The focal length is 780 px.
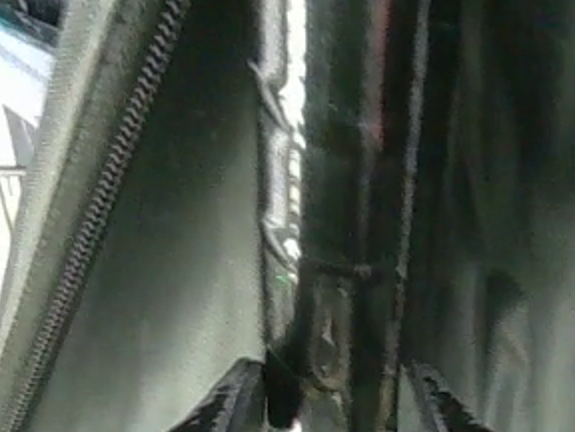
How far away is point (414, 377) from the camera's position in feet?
0.416

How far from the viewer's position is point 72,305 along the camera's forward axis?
136mm

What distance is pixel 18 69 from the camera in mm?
531

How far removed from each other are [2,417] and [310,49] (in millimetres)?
89

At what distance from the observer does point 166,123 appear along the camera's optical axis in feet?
0.408

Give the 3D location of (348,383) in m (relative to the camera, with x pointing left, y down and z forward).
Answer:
(-0.010, 0.027, 0.124)

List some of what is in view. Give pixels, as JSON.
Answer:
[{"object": "bag", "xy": [558, 189]}]

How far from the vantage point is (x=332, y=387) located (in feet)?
0.408

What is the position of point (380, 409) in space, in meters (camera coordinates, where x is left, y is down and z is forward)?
(-0.016, 0.033, 0.131)

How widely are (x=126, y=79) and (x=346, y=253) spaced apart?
0.040 m

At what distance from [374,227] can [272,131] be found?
2.0cm

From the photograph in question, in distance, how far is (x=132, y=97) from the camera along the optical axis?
0.389 ft

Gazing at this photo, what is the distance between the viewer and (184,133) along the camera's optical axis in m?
0.127

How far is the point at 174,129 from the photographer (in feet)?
0.412
